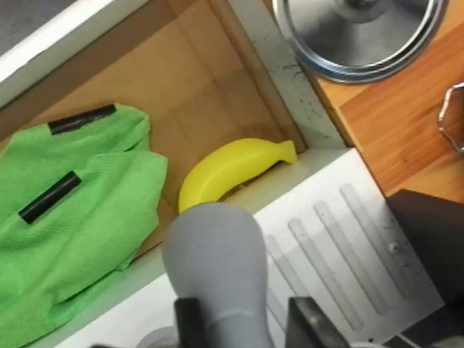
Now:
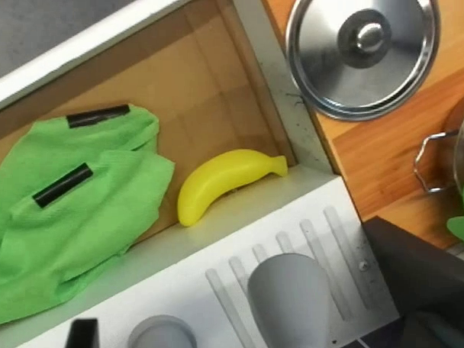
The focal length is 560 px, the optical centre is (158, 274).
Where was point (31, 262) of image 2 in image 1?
[24, 284]
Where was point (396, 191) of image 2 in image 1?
[422, 158]
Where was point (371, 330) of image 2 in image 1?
[412, 322]
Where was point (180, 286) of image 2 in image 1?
hidden
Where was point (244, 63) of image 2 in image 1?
[235, 45]
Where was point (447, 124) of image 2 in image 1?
out of view
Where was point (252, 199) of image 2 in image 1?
[260, 191]
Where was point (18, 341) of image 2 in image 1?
out of view
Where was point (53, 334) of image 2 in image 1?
out of view
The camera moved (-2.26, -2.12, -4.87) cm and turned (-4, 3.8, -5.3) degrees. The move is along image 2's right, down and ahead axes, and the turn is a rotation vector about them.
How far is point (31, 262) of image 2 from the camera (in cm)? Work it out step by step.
In image 1: (24, 284)
Lens distortion: small
Without the rotation = (24, 284) rotated by (4, -3.8, 5.3) degrees = (-15, 230)
Shift in x = -15 - 31 = -46 px
Pixels from centre = -15 - 158 = -173 px
Depth = (focal length · move right - pixels from centre · move ahead) / shift = (560 · (-2.26) - (-173) · (-4.87)) / (-46) = (-1265.6 - 842.51) / (-46) = -2108.11 / (-46) = 45.8 cm
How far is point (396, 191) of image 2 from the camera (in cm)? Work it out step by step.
In image 1: (422, 158)
Lens distortion: small
Without the rotation = (422, 158) rotated by (4, -3.8, 5.3) degrees = (393, 144)
Shift in y = 144 - 191 = -47 px
Pixels from centre = 144 - 274 = -130 px
Depth = (focal length · move down - pixels from centre · move ahead) / shift = (560 · (-2.12) - (-130) · (-4.87)) / (-47) = (-1187.2 - 633.1) / (-47) = -1820.3 / (-47) = 38.7 cm
